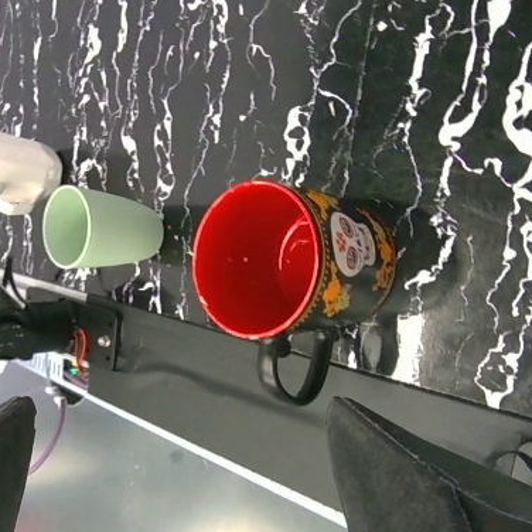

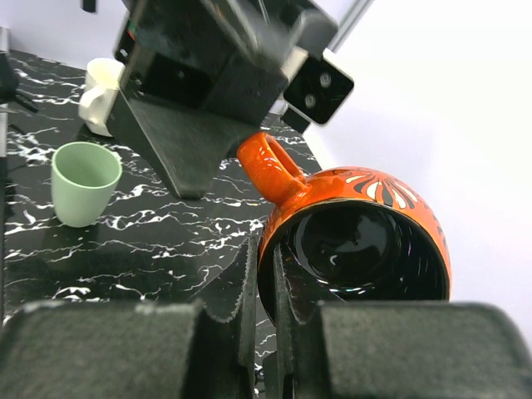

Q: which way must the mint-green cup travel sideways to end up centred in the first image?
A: Right.
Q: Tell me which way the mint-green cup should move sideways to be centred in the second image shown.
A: Right.
